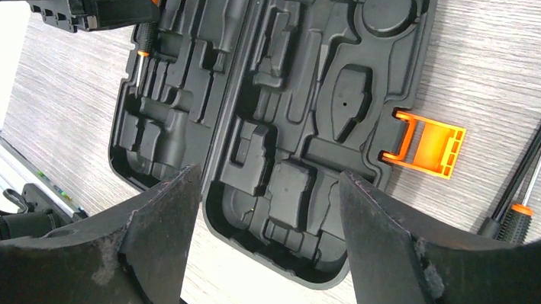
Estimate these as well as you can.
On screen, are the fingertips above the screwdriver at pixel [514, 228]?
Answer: Yes.
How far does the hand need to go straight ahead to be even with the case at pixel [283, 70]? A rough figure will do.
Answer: Roughly 138 mm.
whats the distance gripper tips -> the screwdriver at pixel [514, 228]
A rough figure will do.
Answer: My estimate: 165 mm.
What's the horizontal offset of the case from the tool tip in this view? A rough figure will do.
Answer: Looks like 10 mm to the right.
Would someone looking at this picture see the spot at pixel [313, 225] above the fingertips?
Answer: No.
